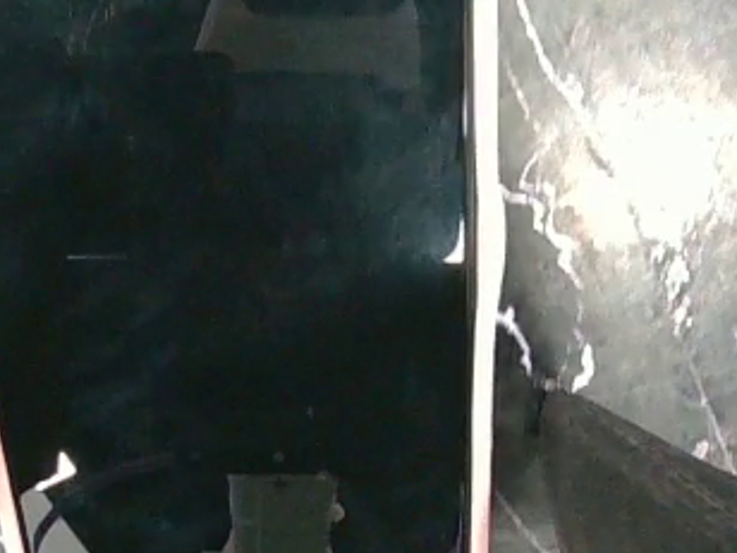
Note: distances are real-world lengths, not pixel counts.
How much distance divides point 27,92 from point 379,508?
0.080 metres

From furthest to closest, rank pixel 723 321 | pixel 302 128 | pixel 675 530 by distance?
1. pixel 723 321
2. pixel 302 128
3. pixel 675 530

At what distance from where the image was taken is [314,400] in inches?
5.48

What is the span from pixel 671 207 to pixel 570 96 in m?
0.023

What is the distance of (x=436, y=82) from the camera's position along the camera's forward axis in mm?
125

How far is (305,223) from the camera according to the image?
0.130 m

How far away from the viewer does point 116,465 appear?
140mm

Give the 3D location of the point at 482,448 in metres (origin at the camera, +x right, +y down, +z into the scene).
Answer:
(0.017, 0.026, 0.144)

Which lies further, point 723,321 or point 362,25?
point 723,321

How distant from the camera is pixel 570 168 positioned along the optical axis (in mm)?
140

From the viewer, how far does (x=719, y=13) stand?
0.438 ft

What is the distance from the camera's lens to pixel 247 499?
14.4 centimetres

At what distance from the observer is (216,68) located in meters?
0.122

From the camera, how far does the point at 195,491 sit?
143 mm

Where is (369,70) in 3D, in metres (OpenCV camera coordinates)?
(0.000, -0.027, 0.124)

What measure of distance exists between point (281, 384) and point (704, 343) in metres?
0.067

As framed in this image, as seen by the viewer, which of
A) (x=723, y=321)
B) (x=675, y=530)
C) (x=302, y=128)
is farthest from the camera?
(x=723, y=321)

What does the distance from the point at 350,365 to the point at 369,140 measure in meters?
0.033

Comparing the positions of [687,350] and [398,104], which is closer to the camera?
[398,104]

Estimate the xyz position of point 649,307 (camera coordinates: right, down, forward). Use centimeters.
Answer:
(4.3, 0.5, 14.8)

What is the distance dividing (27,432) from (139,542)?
0.025 metres
